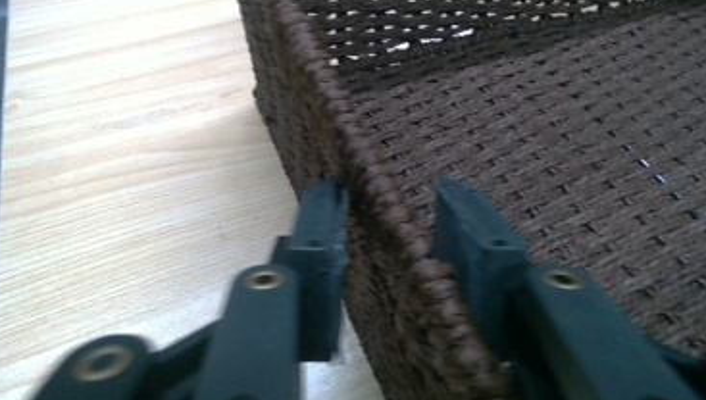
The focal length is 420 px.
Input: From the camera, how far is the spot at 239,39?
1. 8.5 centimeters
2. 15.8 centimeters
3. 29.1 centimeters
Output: 3
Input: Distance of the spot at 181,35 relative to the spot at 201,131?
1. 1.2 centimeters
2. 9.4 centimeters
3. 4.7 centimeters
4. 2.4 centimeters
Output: 2
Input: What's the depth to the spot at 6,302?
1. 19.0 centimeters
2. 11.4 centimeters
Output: 1
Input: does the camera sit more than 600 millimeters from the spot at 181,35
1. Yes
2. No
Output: 2
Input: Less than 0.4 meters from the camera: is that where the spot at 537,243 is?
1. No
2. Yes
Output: 2
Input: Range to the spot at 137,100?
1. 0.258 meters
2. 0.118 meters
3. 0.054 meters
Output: 1
